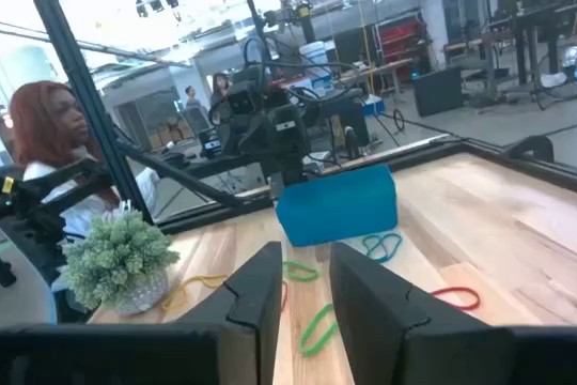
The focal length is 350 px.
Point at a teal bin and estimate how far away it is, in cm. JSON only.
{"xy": [334, 208], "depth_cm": 51.0}
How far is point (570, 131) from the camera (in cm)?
297.9
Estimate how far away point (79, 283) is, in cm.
43.2
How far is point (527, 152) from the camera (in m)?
0.584
